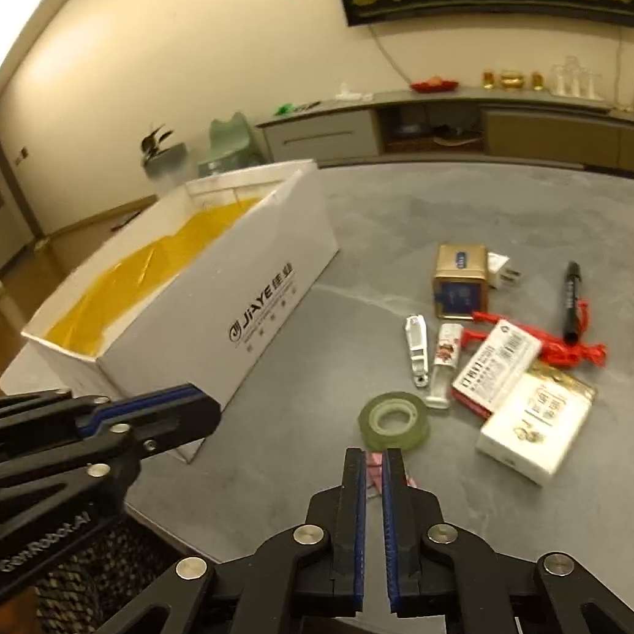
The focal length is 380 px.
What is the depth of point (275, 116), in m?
1.660
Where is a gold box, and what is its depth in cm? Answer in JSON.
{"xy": [459, 274], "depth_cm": 30.6}
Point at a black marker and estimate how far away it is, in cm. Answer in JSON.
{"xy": [571, 318], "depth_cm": 27.6}
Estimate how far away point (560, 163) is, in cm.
129.5
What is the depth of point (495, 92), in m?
1.301
